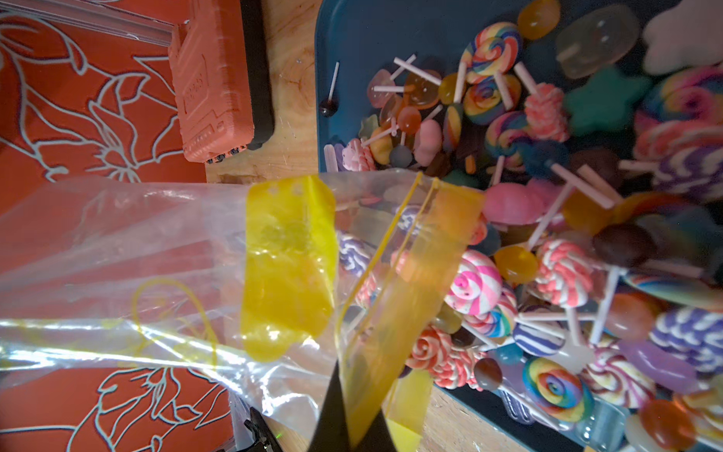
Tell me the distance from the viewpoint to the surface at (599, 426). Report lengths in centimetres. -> 12.7 cm.
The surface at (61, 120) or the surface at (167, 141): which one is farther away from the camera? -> The surface at (167, 141).
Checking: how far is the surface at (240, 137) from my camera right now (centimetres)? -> 30.0 cm.
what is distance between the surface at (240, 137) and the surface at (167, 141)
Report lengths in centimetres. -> 41.7 cm.
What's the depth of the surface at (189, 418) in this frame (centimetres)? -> 70.1 cm.
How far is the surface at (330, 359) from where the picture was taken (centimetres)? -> 10.1 cm.
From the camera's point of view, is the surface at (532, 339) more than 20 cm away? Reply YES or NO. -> NO.
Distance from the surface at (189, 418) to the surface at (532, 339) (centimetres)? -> 91.4 cm.
